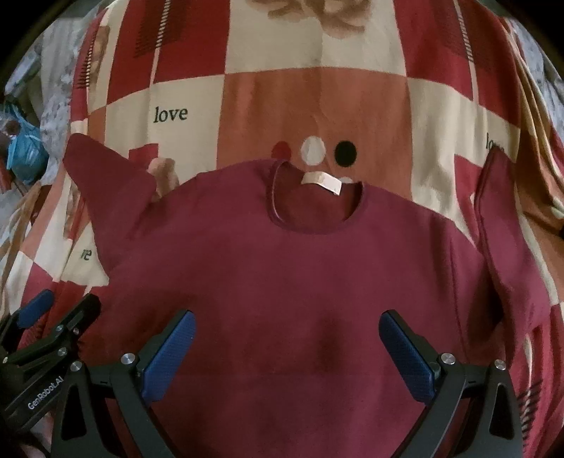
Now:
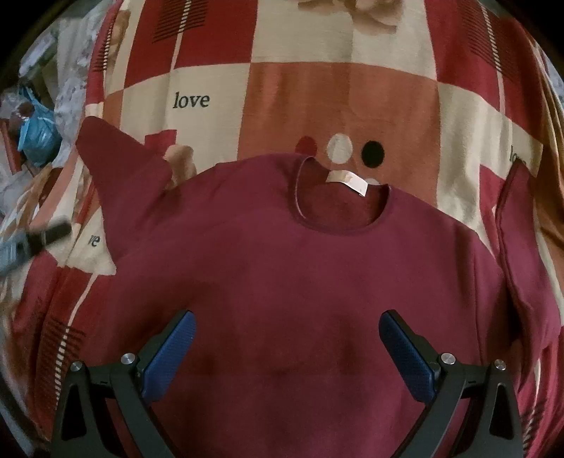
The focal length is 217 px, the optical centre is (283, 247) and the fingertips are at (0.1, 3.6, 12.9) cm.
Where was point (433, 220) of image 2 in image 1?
[408, 213]
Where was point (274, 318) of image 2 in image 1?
[261, 318]
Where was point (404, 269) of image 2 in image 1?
[380, 262]
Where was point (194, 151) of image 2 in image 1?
[176, 163]
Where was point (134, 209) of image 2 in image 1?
[123, 222]
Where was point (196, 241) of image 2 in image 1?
[183, 248]
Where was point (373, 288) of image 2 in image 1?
[351, 283]
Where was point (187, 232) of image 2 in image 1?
[174, 241]
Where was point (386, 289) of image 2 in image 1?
[364, 283]
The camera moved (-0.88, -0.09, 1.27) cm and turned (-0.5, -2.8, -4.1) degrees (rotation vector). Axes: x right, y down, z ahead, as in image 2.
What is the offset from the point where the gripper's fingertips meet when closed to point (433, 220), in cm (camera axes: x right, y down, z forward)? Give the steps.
In image 1: (408, 213)
Lens distortion: too large to triangulate
Estimated depth ≈ 18.6 cm
Right of the camera ≈ 15.7 cm
Down from the camera ≈ -2.9 cm
Offset = (right, down, depth) − fingertips = (15.7, -2.9, 18.6) − (0.1, 3.6, 12.9) = (15.6, -6.5, 5.7) cm
If I closed now, would that point be between the fingertips? no
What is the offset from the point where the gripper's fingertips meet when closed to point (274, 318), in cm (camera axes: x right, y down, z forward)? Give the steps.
In image 1: (261, 318)
Lens distortion: small
Without the rotation = (261, 318) rotated by (0.5, 2.8, 4.1) degrees = (267, 314)
Shift in x = 267 − 274 = -7 px, too small to triangulate
Estimated depth ≈ 14.4 cm
Right of the camera ≈ -0.6 cm
Down from the camera ≈ 4.9 cm
Offset = (right, down, depth) − fingertips = (-0.6, 4.9, 14.4) − (0.1, 3.6, 12.9) = (-0.7, 1.3, 1.5) cm
If I closed now, would that point be between the fingertips? maybe
